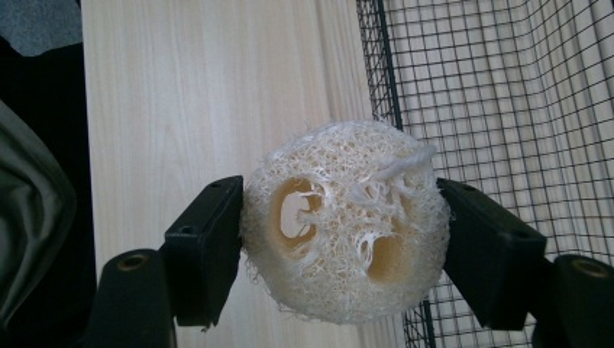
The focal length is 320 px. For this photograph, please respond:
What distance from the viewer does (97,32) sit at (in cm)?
28.0

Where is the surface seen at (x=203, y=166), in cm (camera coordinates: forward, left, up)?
(26.5, 8.6, 0.7)

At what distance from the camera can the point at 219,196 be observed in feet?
0.275

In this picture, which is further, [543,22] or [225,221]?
[543,22]

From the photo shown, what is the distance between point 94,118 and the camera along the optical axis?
0.891 feet

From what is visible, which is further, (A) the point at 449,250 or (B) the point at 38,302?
(B) the point at 38,302

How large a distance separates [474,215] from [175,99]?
26.0 centimetres

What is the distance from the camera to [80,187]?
370 mm

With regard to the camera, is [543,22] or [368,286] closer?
[368,286]

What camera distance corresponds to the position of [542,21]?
10.65 inches

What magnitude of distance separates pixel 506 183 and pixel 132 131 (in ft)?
1.043

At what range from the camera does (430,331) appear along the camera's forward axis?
0.560 feet

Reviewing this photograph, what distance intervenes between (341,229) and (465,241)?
3.2 cm

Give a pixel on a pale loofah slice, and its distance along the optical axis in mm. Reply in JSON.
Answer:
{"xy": [342, 225], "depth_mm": 83}

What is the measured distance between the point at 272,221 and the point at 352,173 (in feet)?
0.085

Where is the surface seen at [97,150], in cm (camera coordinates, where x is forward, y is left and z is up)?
(26.8, 17.9, 2.1)

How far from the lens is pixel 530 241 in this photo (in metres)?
0.064

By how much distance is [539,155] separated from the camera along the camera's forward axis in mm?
259
